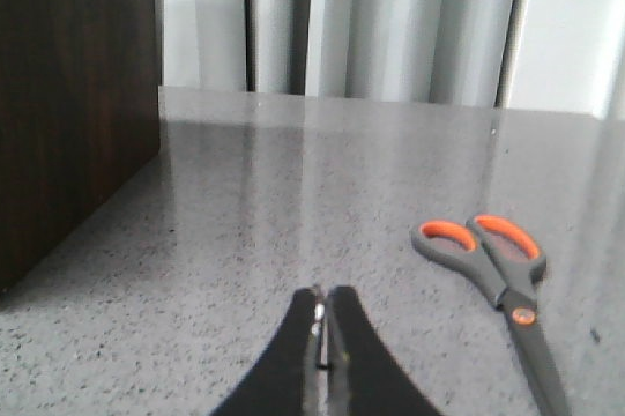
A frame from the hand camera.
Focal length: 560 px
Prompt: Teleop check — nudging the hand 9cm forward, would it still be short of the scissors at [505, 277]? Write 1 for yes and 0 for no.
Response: 1

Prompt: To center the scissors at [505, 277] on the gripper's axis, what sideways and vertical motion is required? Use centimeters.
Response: 10.2cm right; 9.7cm down

